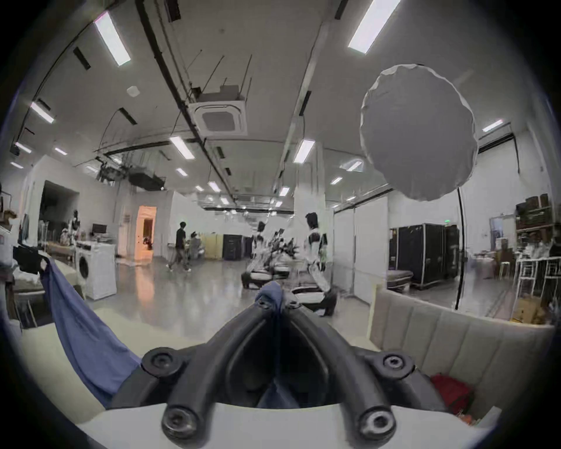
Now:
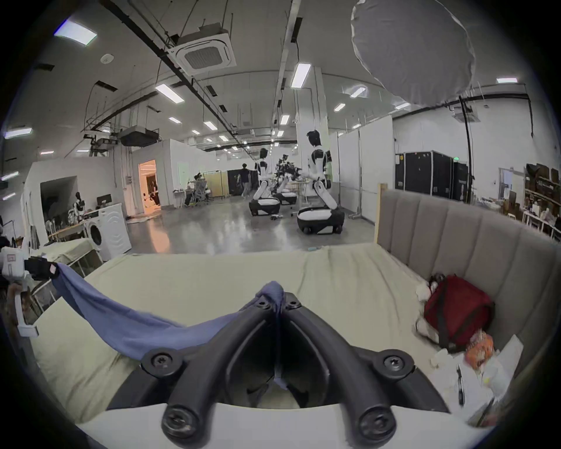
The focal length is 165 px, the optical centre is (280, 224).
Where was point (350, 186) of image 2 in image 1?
[344, 264]
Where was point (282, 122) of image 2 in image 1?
[282, 193]
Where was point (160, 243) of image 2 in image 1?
[145, 295]
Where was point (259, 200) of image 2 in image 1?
[252, 273]
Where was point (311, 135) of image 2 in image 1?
[310, 217]
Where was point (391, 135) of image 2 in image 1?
[385, 215]
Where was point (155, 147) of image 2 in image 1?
[158, 194]
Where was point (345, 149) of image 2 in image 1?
[340, 227]
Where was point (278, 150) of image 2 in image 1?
[275, 219]
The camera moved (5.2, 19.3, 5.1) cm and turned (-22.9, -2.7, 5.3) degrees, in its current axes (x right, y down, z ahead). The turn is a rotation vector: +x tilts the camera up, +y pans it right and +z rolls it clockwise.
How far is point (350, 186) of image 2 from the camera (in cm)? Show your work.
Same point in image 1: (344, 264)
Lens distortion: too large to triangulate
Estimated depth ~ 331.2 cm
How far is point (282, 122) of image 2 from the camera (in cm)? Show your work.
Same point in image 1: (282, 193)
Lens distortion: too large to triangulate
Estimated depth ~ 637.8 cm
